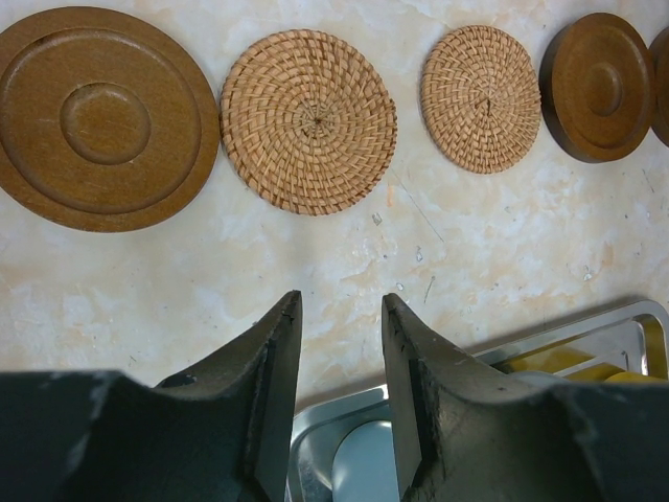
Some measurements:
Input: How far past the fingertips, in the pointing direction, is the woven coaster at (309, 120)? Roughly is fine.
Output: About 0.13 m.
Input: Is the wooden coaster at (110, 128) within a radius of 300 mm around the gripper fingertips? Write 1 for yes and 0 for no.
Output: 1
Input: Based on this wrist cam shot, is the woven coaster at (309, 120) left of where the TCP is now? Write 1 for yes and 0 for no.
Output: 1
